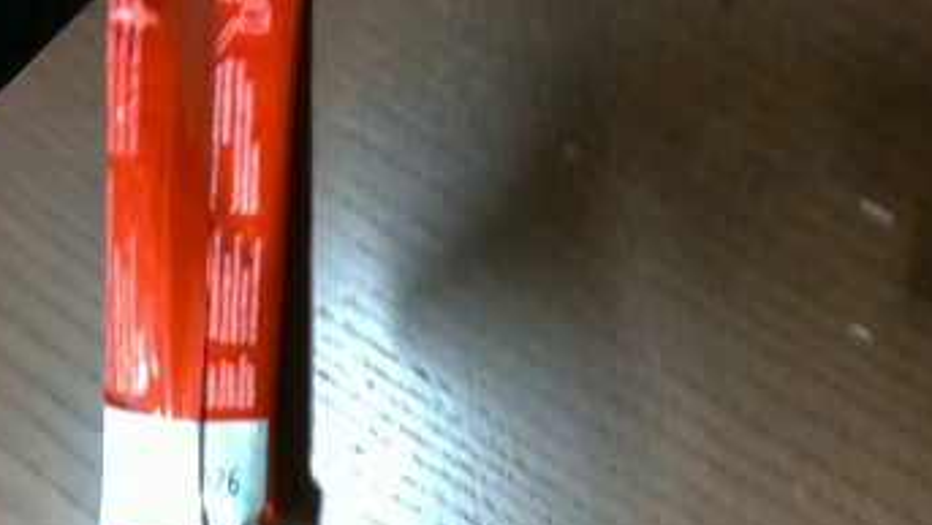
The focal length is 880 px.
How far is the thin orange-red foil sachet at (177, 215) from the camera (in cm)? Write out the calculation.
Real size ≈ 2.9 cm
Endpoints: (106, 212), (286, 220)
Size in the image = √((286 − 106)² + (220 − 212)²) = 180 px
Depth = focal length × real size / size in the image = 880 × 2.9 / 180 = 14.2 cm
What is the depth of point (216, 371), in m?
0.144
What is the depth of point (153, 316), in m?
0.142
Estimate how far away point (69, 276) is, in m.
0.155
